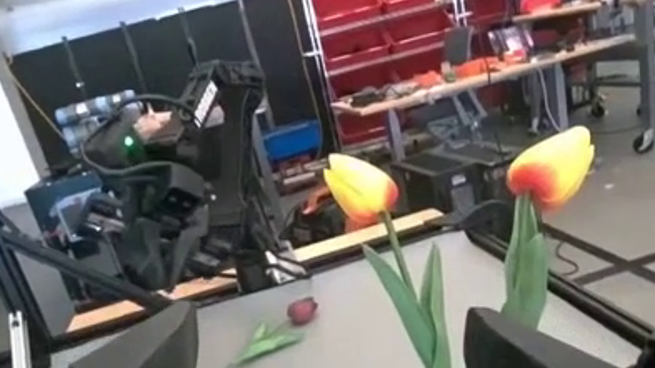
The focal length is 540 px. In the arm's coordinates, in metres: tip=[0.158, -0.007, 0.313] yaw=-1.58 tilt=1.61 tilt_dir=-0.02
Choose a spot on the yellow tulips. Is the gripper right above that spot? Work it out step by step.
Yellow tulips: at (359, 185)
Where the gripper would land: below the image
Gap right in the image ≈ 0.027 m
Gap up in the image ≈ 0.214 m
Image right, in the arm's axes = (cos(yaw), sin(yaw)) = (cos(-1.58), sin(-1.58)) = (-0.009, -1.000)
Image up, in the arm's axes = (-sin(yaw), cos(yaw)) = (1.000, -0.009)
Move = gap right × image right + gap up × image up = 0.027 × (-0.009, -1.000) + 0.214 × (1.000, -0.009) = (0.214, -0.029) m
Target = tip + move = (0.158, -0.007) + (0.214, -0.029) = (0.372, -0.036) m
Length of the move = √(0.214² + (-0.029)²) = 0.216 m
Lined up (within 0.02 m)? 0.216 ≥ 0.02, so no
